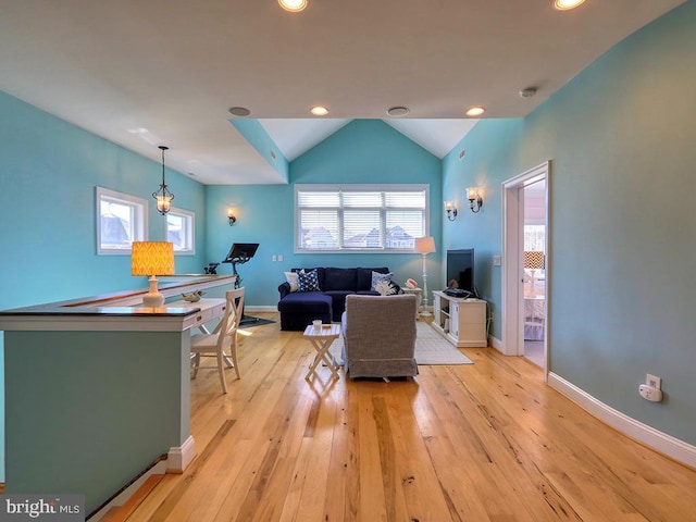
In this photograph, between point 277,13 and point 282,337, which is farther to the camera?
point 282,337

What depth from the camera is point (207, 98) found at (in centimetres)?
278

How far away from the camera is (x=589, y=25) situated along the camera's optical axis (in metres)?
1.91

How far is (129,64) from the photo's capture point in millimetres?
2264

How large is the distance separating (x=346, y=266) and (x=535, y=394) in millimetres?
4388

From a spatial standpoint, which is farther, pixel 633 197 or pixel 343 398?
pixel 343 398

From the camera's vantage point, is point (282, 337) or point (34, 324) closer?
point (34, 324)

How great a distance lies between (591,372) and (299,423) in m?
2.26

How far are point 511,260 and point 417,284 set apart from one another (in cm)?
290

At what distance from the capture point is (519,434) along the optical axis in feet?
7.09

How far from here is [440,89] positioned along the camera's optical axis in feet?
8.66

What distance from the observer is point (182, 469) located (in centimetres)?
182

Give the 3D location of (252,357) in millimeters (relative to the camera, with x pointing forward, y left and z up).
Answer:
(3832, 1139, -1152)

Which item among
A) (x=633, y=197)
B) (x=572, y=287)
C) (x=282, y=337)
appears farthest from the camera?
(x=282, y=337)

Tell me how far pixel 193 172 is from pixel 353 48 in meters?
4.41

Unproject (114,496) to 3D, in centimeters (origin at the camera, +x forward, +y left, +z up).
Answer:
(167, 121, -123)

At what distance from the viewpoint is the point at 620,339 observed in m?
2.21

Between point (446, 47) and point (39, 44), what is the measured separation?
2.59m

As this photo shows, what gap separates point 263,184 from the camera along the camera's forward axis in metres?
6.61

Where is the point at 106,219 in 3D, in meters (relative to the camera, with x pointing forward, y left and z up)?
(4.00, 3.03, 0.52)

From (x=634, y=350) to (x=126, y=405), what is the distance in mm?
3195

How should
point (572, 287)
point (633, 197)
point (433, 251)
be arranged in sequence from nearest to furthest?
point (633, 197)
point (572, 287)
point (433, 251)

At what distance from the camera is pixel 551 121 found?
290cm
